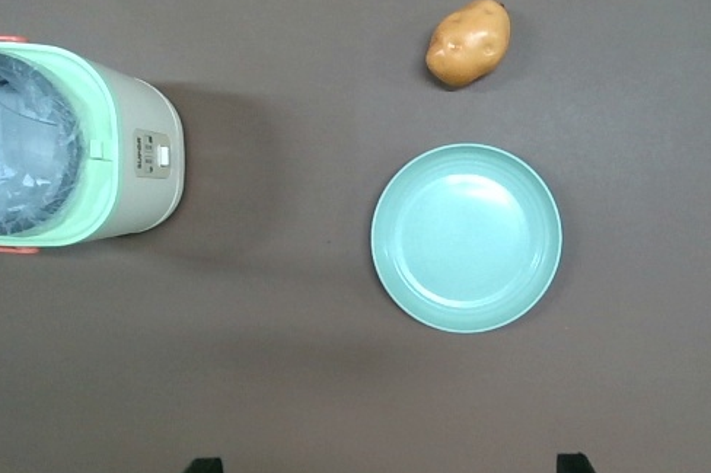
Seen from the wrist camera, the cooker is offset from the fingertips by 25.0 cm left.
In the wrist camera image, the vertical offset of the cooker from the gripper's pointing line is 10.3 cm up.
From where the picture was taken, the cooker is about 44.3 cm away.
